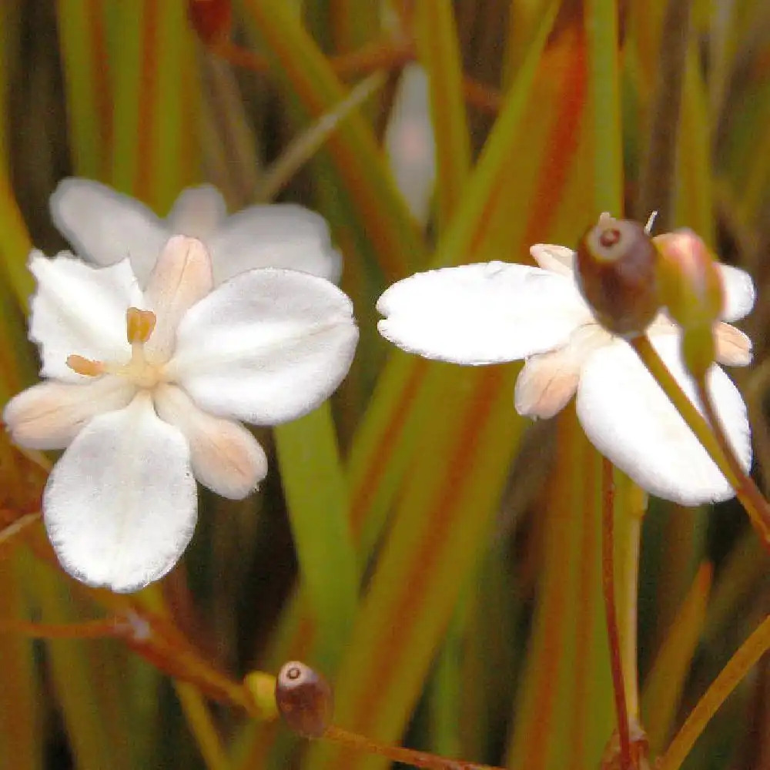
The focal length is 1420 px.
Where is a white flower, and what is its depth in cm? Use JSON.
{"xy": [577, 361], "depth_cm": 9.8}
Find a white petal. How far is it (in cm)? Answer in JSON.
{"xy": [480, 313], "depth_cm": 9.7}
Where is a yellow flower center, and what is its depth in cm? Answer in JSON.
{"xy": [138, 354], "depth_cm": 10.4}
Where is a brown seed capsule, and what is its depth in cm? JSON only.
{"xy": [618, 275], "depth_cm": 8.0}
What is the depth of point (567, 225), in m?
0.121
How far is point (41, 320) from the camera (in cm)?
10.6
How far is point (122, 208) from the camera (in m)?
0.127
